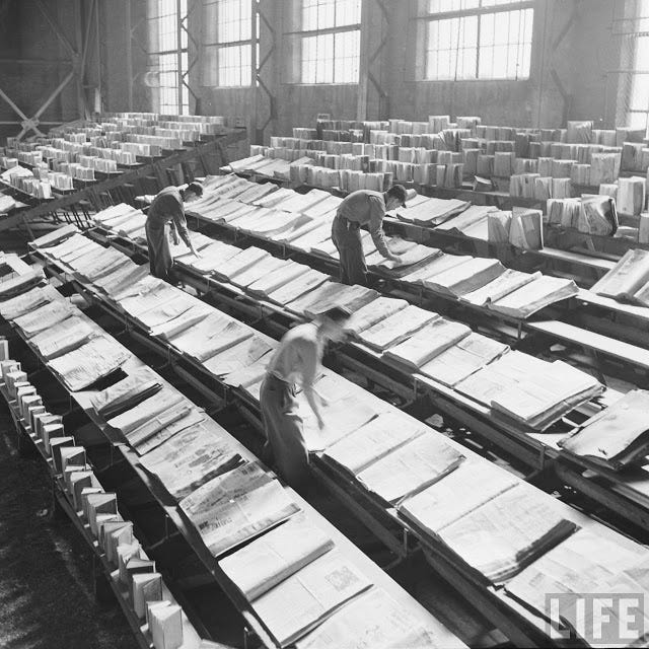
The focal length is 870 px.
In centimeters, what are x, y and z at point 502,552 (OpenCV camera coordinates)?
(105, 135, 512)

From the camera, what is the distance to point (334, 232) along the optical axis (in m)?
9.62

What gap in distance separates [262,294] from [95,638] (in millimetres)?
4943

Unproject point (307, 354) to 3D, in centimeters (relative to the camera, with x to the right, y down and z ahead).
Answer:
(-12, 21, 618)

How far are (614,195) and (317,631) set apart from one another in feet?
20.2

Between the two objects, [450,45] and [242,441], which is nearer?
[242,441]

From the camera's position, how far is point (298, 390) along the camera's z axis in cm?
768

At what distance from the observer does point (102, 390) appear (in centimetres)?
871

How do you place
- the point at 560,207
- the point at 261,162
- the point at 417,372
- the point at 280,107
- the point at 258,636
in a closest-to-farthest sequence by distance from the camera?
the point at 258,636, the point at 417,372, the point at 560,207, the point at 261,162, the point at 280,107

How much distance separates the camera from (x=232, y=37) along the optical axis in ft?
73.1

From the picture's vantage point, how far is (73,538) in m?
7.20

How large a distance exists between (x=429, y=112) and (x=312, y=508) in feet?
38.0

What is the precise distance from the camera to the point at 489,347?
755 centimetres

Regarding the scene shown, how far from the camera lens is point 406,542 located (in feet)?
18.5

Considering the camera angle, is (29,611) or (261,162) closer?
(29,611)

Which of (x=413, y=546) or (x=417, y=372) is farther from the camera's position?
(x=417, y=372)

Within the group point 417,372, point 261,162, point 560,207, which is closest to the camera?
point 417,372

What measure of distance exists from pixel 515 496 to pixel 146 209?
448 inches

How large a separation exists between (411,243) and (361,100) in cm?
807

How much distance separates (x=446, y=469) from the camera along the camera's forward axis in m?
6.03

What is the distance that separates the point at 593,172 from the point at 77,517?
267 inches

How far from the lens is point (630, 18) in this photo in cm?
1260

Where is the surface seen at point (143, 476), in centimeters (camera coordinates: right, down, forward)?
(-148, 124, 707)
